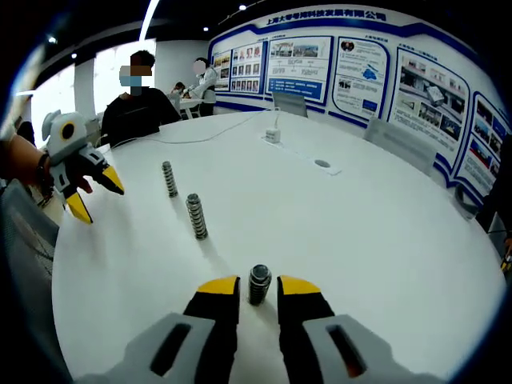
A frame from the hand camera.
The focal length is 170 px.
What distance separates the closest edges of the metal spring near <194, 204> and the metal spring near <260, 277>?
8.6cm

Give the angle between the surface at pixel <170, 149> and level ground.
0 degrees

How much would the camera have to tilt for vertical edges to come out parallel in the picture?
35 degrees

